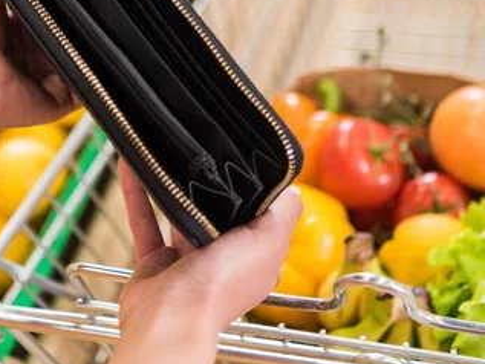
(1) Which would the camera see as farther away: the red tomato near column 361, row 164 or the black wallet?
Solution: red tomato
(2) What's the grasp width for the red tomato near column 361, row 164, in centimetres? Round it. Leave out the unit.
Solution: 6
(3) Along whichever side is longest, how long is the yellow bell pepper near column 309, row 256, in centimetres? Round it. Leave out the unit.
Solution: 9
